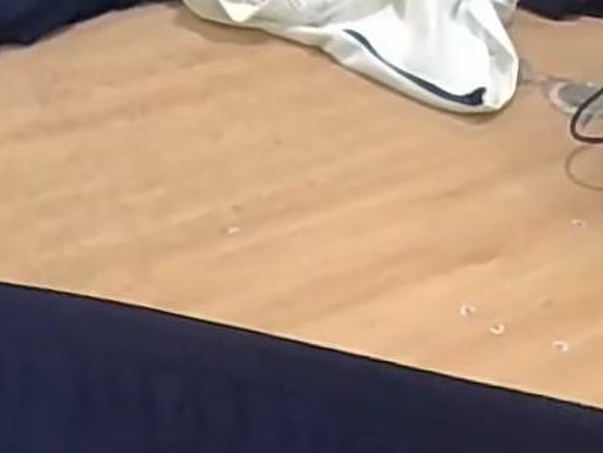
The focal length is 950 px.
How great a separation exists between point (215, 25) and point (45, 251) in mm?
391

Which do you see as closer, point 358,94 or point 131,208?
point 131,208

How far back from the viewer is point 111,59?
0.950 metres

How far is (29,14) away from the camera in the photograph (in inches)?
38.23

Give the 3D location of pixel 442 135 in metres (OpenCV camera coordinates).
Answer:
(0.129, -0.083, 0.862)

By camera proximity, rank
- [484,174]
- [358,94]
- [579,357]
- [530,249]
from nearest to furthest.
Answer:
1. [579,357]
2. [530,249]
3. [484,174]
4. [358,94]

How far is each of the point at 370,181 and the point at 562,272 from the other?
0.592 ft

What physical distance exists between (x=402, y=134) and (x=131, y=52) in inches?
11.72

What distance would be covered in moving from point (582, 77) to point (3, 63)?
577 mm

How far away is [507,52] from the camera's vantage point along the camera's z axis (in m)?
0.940

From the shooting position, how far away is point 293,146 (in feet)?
2.788

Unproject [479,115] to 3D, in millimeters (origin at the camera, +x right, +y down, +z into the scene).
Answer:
(166, -103, 879)

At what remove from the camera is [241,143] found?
0.845 metres

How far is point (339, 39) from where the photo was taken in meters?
0.955

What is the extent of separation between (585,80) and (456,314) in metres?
0.378

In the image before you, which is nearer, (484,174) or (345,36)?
(484,174)

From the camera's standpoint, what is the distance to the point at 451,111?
2.917ft

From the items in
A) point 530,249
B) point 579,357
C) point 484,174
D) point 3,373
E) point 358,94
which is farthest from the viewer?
point 358,94

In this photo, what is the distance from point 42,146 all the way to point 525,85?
0.467 m

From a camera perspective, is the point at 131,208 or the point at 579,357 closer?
the point at 579,357

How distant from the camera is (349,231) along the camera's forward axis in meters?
0.741

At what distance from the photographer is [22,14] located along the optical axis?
968mm

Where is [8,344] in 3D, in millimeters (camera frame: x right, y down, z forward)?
(-67, 27, 219)
